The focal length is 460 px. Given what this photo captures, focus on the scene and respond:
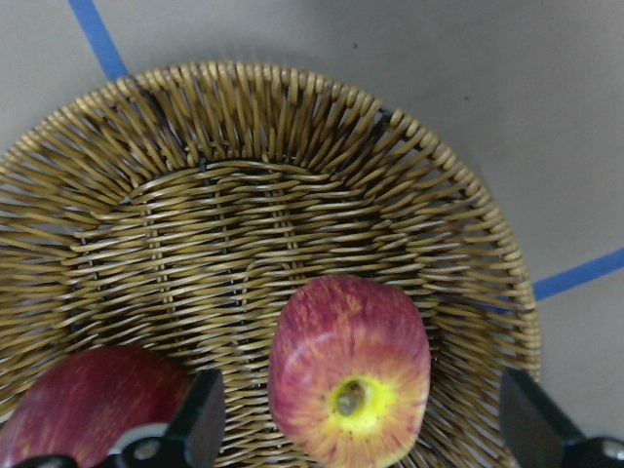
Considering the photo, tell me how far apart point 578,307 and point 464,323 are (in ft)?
0.22

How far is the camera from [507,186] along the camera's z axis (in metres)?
0.21

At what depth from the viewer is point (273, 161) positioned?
0.21 meters

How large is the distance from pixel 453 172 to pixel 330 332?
0.246 ft

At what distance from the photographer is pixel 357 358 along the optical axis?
159 millimetres

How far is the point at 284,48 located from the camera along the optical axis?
0.20m

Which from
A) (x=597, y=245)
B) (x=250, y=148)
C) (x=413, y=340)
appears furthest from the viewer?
(x=597, y=245)

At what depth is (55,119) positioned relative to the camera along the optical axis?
16.9cm

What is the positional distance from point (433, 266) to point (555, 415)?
0.11m

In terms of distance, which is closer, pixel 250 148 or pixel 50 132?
pixel 50 132

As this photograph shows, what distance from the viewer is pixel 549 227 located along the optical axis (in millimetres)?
219

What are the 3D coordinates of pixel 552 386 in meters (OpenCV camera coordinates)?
(0.124, 0.082, 0.242)

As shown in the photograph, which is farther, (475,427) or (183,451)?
(475,427)

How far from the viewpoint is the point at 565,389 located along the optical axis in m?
0.24

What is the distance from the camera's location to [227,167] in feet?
0.68

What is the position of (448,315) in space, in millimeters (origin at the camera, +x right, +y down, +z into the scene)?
(61, 40, 219)

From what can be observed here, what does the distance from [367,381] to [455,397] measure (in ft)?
0.27

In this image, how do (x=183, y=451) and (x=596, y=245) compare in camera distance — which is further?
(x=596, y=245)

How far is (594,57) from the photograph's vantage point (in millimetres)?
198

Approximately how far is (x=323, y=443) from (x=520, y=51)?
0.591 ft

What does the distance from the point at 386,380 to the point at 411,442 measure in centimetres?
2.5

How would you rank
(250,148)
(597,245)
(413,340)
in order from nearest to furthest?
(413,340) < (250,148) < (597,245)

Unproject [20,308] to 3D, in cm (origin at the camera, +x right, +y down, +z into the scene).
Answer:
(-13.6, 3.4, 20.7)
